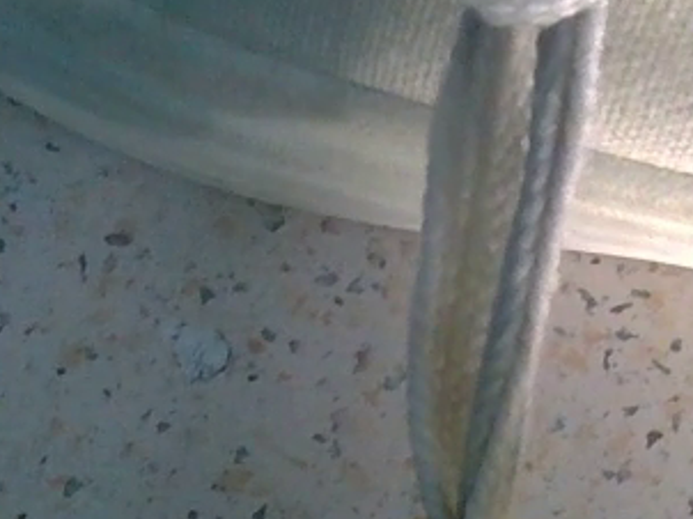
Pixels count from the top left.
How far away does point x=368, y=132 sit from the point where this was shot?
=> It's 12 centimeters away.
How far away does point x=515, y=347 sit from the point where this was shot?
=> It's 7 centimeters away.
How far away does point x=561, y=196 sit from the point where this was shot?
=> It's 6 centimeters away.
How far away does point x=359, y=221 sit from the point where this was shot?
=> It's 13 centimeters away.
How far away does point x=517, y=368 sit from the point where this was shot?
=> It's 7 centimeters away.
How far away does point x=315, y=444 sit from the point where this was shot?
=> It's 13 centimeters away.
